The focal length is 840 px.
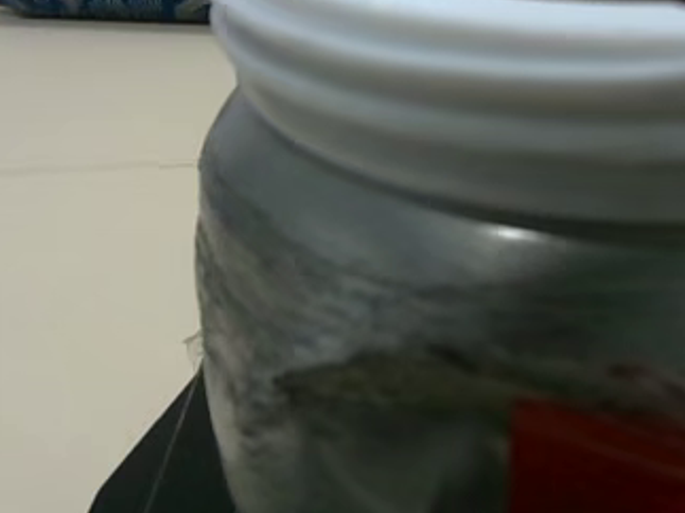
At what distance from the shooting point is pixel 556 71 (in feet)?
0.229

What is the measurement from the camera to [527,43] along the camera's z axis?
0.071 metres

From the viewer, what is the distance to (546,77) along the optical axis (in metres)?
0.071

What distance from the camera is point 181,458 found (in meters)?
0.070

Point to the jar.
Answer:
(601, 372)
